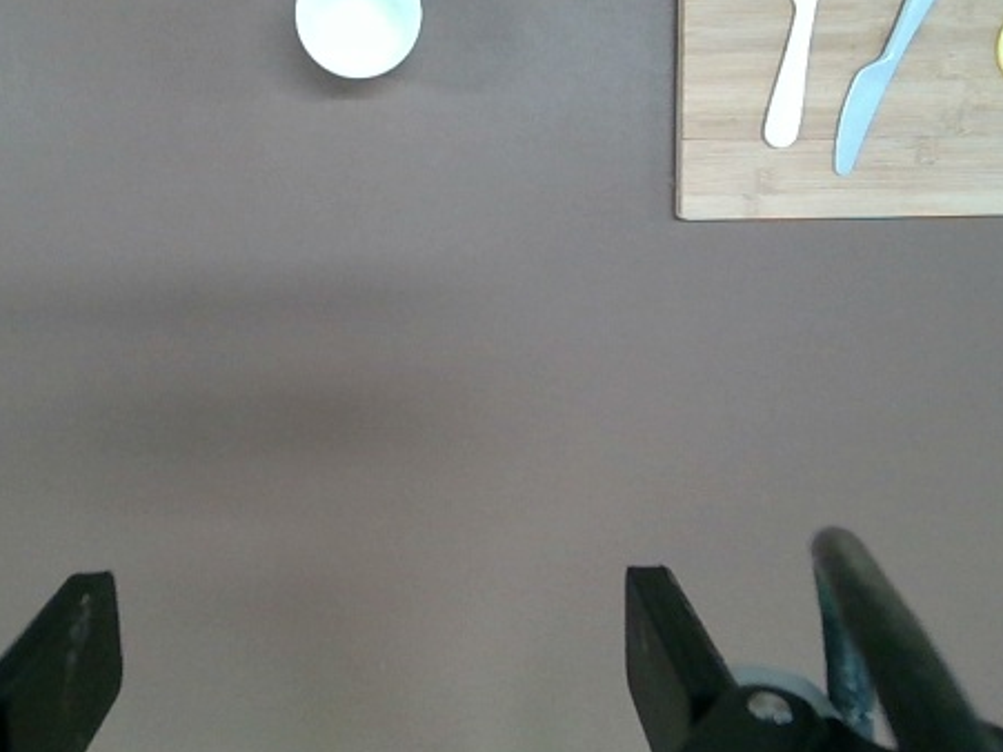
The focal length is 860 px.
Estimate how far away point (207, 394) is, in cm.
63.8
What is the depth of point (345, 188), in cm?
61.4
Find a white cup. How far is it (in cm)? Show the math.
Pixel: (356, 7)
Endpoints: (296, 14), (421, 14)
Span in pixels = 421 - 296 = 125 px
Physical span ≈ 7.8 cm
Depth = focal length · physical span / span in pixels = 860 · 7.8 / 125 = 53.7 cm
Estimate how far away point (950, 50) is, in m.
0.579
